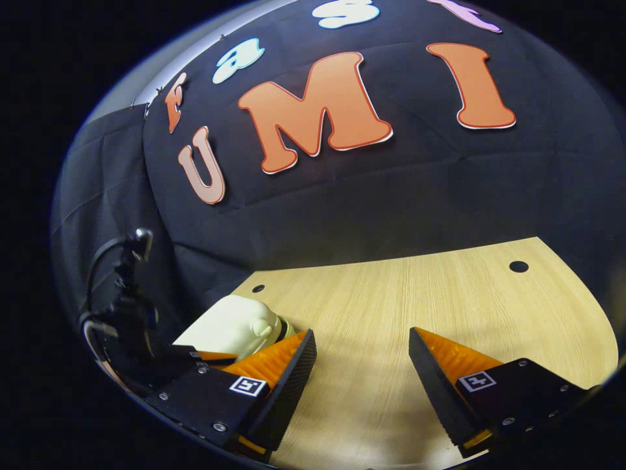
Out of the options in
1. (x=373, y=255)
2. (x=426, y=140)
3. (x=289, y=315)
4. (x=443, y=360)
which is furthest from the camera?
(x=373, y=255)

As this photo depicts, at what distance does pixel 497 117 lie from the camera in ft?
0.837

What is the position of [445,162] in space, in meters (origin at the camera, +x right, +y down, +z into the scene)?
(0.295, -0.196, 0.386)

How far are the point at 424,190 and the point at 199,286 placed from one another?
42.44 inches

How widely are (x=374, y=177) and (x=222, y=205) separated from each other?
1.789 ft

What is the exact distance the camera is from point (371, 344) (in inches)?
13.84

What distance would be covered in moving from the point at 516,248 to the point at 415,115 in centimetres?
50.0

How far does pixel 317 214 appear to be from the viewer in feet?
1.978

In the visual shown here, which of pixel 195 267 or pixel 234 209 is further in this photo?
pixel 195 267

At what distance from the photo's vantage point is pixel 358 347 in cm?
35.7

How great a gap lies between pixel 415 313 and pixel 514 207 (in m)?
0.417

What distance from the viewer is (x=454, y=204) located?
43.3cm

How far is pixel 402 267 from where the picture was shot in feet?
1.808

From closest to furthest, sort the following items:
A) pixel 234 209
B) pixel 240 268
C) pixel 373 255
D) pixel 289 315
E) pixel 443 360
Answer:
pixel 443 360
pixel 289 315
pixel 373 255
pixel 234 209
pixel 240 268

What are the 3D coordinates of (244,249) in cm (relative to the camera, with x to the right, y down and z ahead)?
(-28.0, 6.1, 81.2)

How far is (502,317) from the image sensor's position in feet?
0.817

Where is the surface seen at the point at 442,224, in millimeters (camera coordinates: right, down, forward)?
(338, -35, 476)

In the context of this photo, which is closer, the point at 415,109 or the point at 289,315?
the point at 415,109

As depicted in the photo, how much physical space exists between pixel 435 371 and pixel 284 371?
0.083m

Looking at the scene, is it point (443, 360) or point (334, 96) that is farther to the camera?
point (334, 96)

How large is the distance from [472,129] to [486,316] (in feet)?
1.530

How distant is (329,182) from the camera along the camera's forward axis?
531 millimetres

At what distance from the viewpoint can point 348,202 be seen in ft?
1.786
